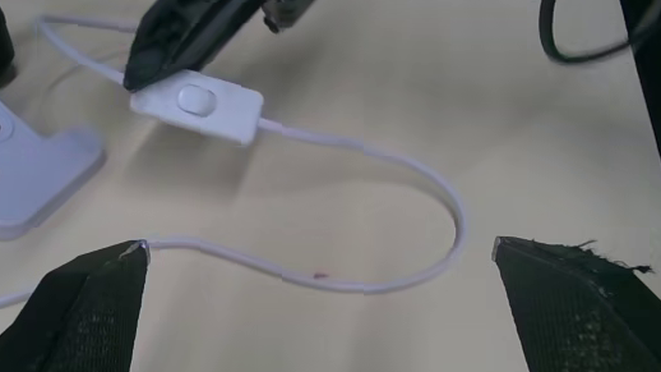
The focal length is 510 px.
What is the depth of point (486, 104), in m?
0.317
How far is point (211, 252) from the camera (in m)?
0.232
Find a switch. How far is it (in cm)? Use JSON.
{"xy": [194, 105], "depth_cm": 21.5}
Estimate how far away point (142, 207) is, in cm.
25.0
